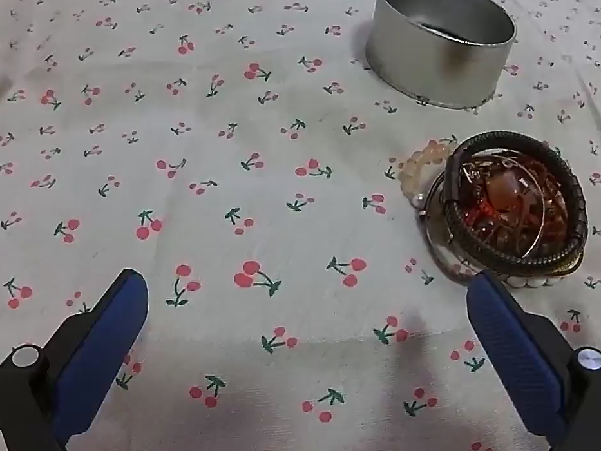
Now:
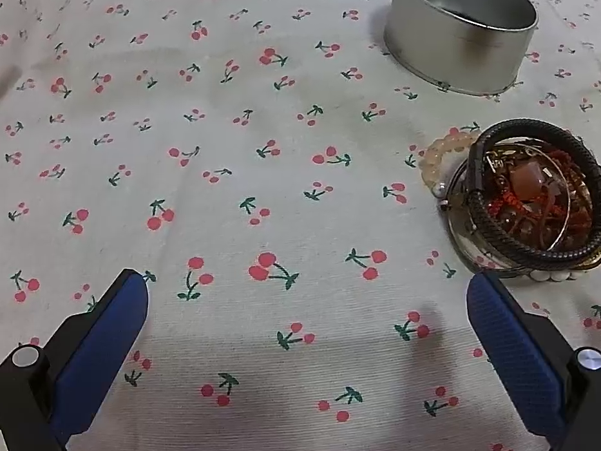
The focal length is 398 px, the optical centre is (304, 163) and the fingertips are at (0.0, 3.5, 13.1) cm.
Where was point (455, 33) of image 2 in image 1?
[435, 48]
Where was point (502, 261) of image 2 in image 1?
[478, 268]
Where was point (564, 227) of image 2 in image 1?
[539, 235]
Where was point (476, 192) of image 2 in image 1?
[453, 203]
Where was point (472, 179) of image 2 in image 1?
[449, 190]
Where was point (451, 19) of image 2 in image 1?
[431, 35]
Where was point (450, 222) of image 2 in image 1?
[428, 231]
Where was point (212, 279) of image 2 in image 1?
[199, 286]
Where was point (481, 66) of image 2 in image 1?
[460, 80]
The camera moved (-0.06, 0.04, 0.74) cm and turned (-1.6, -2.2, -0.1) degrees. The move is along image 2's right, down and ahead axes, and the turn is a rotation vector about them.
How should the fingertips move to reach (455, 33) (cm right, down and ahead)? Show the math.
Match in image 1: (435, 48)
Lens distortion: too large to triangulate
Estimated depth ≈ 20.5 cm
Right of the camera ≈ 8.6 cm
Down from the camera ≈ -7.3 cm
From the fingertips = (right, down, depth) - fingertips = (8.6, -7.3, 20.5) - (0.0, 3.5, 13.1) = (8.6, -10.8, 7.4) cm
Between the fingers? no
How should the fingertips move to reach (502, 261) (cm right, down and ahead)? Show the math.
Match in image 1: (478, 268)
Lens distortion: too large to triangulate
Estimated depth ≈ 15.0 cm
Right of the camera ≈ 8.4 cm
Down from the camera ≈ 4.2 cm
From the fingertips = (right, down, depth) - fingertips = (8.4, 4.2, 15.0) - (0.0, 3.5, 13.1) = (8.4, 0.7, 1.9) cm
Between the fingers? no
